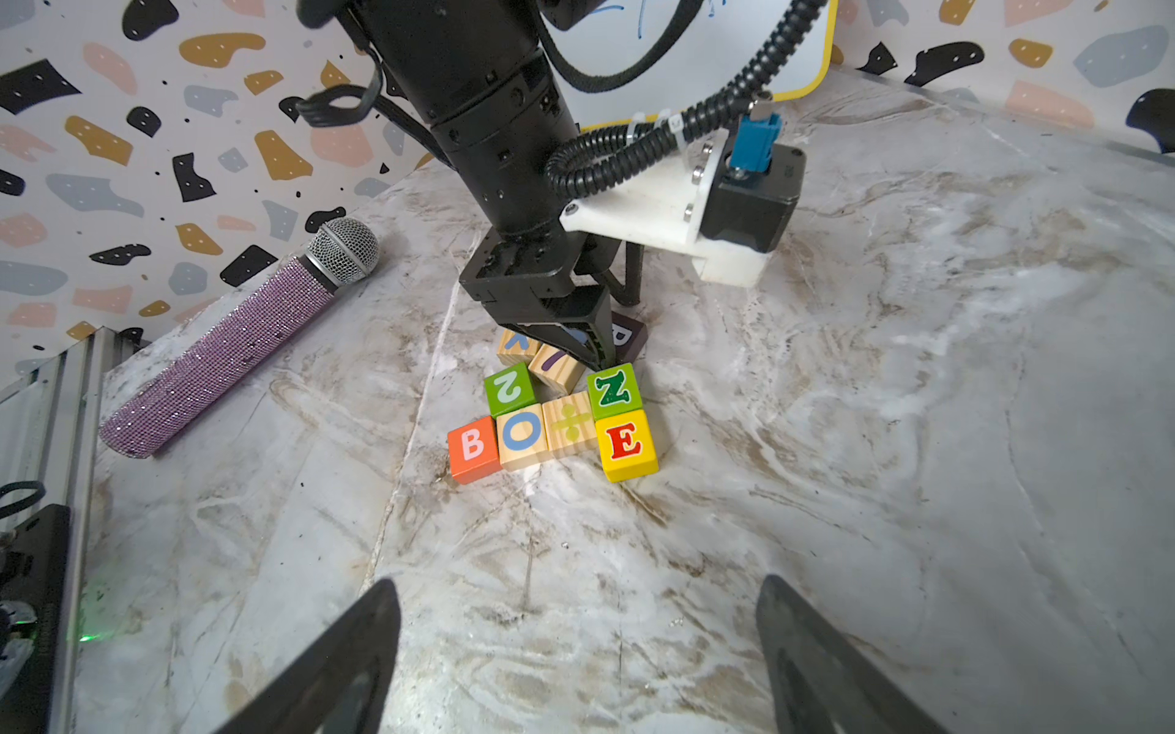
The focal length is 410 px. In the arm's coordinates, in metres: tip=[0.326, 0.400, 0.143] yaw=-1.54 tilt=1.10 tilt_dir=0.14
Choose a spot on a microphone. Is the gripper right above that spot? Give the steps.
Microphone: pixel (340, 255)
Spot straight below the gripper: (637, 641)
Error right in the picture ≈ -0.222 m
Error up in the picture ≈ 0.253 m
Picture right, in the arm's axes = (cos(yaw), sin(yaw)) = (cos(-1.54), sin(-1.54)) = (0.031, -1.000)
Picture up, in the arm's axes = (-sin(yaw), cos(yaw)) = (1.000, 0.031)
Move = error right × picture right + error up × picture up = -0.222 × (0.031, -1.000) + 0.253 × (1.000, 0.031) = (0.246, 0.230) m
Goal = tip + move = (0.326, 0.400) + (0.246, 0.230) = (0.572, 0.630) m
Length of the move = √(0.246² + 0.230²) = 0.337 m
Lined up (within 0.02 m)? 0.337 ≥ 0.02, so no
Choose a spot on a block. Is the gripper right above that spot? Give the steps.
Block: pixel (475, 462)
Spot straight below the gripper: (637, 641)
Error right in the picture ≈ -0.086 m
Error up in the picture ≈ 0.083 m
Picture right, in the arm's axes = (cos(yaw), sin(yaw)) = (cos(-1.54), sin(-1.54)) = (0.031, -1.000)
Picture up, in the arm's axes = (-sin(yaw), cos(yaw)) = (1.000, 0.031)
Move = error right × picture right + error up × picture up = -0.086 × (0.031, -1.000) + 0.083 × (1.000, 0.031) = (0.080, 0.089) m
Goal = tip + move = (0.326, 0.400) + (0.080, 0.089) = (0.406, 0.489) m
Length of the move = √(0.080² + 0.089²) = 0.120 m
Lined up (within 0.02 m)? 0.120 ≥ 0.02, so no
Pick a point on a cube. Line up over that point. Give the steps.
Cube: pixel (508, 386)
Spot straight below the gripper: (637, 641)
Error right in the picture ≈ -0.070 m
Error up in the picture ≈ 0.128 m
Picture right, in the arm's axes = (cos(yaw), sin(yaw)) = (cos(-1.54), sin(-1.54)) = (0.031, -1.000)
Picture up, in the arm's axes = (-sin(yaw), cos(yaw)) = (1.000, 0.031)
Move = error right × picture right + error up × picture up = -0.070 × (0.031, -1.000) + 0.128 × (1.000, 0.031) = (0.126, 0.074) m
Goal = tip + move = (0.326, 0.400) + (0.126, 0.074) = (0.452, 0.474) m
Length of the move = √(0.126² + 0.074²) = 0.146 m
Lined up already (within 0.02 m)? 0.146 ≥ 0.02, so no
